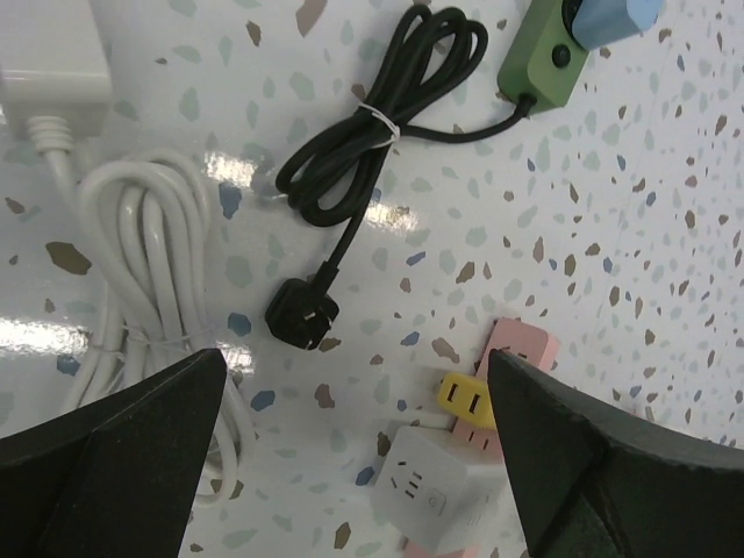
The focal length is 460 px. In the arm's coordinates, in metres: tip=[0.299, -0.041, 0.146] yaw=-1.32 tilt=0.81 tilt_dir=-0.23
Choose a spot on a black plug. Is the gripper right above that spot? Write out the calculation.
Black plug: at (300, 314)
Going straight down, the gripper lands at: (262, 293)
Gap right in the picture ≈ 0.016 m
Gap up in the picture ≈ -0.009 m
Picture right, in the arm's axes = (cos(yaw), sin(yaw)) = (cos(-1.32), sin(-1.32)) = (0.248, -0.969)
Picture up, in the arm's axes = (-sin(yaw), cos(yaw)) = (0.969, 0.248)
Move = gap right × picture right + gap up × picture up = 0.016 × (0.248, -0.969) + (-0.009) × (0.969, 0.248) = (-0.005, -0.018) m
Target = tip + move = (0.299, -0.041) + (-0.005, -0.018) = (0.294, -0.059) m
Distance to move = √((-0.005)² + (-0.018)²) = 0.019 m
Lined up (within 0.02 m)? 0.019 < 0.02, so yes
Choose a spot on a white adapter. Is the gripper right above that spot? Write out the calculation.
White adapter: at (440, 487)
Going straight down, the gripper lands at: (262, 293)
Gap right in the picture ≈ 0.091 m
Gap up in the picture ≈ -0.118 m
Picture right, in the arm's axes = (cos(yaw), sin(yaw)) = (cos(-1.32), sin(-1.32)) = (0.248, -0.969)
Picture up, in the arm's axes = (-sin(yaw), cos(yaw)) = (0.969, 0.248)
Move = gap right × picture right + gap up × picture up = 0.091 × (0.248, -0.969) + (-0.118) × (0.969, 0.248) = (-0.092, -0.117) m
Target = tip + move = (0.299, -0.041) + (-0.092, -0.117) = (0.207, -0.158) m
Distance to move = √((-0.092)² + (-0.117)²) = 0.149 m
Lined up (within 0.02 m)? 0.149 ≥ 0.02, so no
